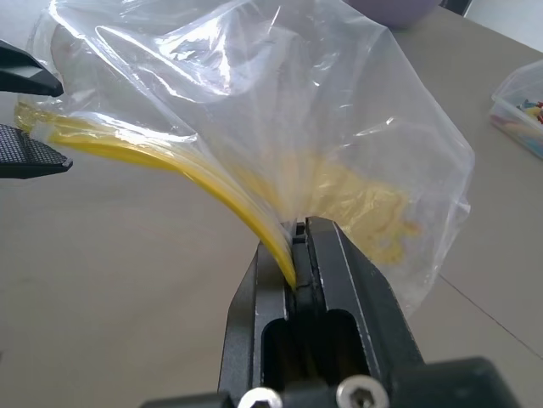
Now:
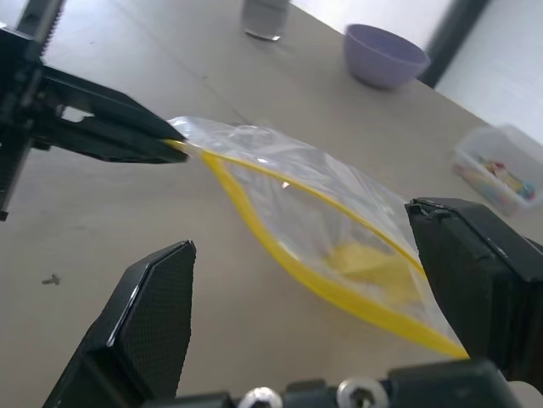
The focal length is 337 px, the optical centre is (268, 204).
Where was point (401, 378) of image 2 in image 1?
on the gripper
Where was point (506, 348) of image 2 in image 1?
on the gripper
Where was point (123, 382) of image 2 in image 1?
on the gripper
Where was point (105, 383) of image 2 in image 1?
on the gripper
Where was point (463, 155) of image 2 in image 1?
[503, 104]
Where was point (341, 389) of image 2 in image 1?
on the gripper
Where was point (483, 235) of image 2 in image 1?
on the gripper
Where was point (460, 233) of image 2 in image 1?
on the gripper
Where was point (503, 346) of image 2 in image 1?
on the gripper
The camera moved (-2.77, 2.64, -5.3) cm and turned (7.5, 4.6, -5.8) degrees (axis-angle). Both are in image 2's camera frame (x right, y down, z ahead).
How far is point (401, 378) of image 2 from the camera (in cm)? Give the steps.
Same point in image 1: it moves with the camera, so can't triangulate
Depth ≈ 5.3 cm
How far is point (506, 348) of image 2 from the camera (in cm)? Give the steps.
Same point in image 1: it moves with the camera, so can't triangulate
Depth ≈ 6.3 cm
